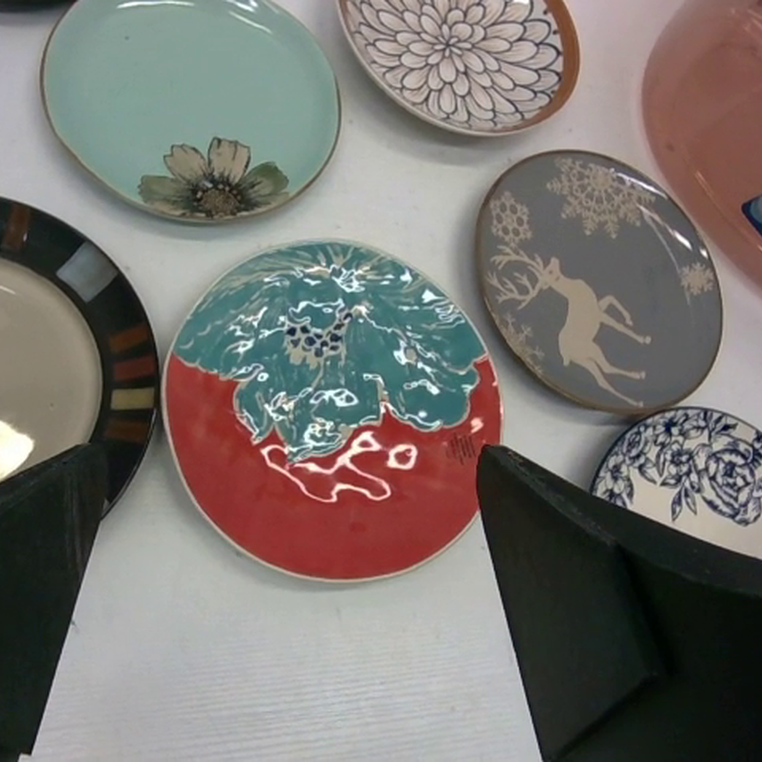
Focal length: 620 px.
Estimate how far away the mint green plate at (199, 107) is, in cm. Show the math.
Actual span ≈ 19.1 cm
Edge pixels: (46, 111), (338, 111)
Apparent span = 338 − 46 = 292 px
Distance = focal length × actual span / apparent span = 620 × 19.1 / 292 = 40.6 cm
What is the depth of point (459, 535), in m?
0.367
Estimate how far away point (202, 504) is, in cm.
33.5
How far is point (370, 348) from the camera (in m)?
0.400
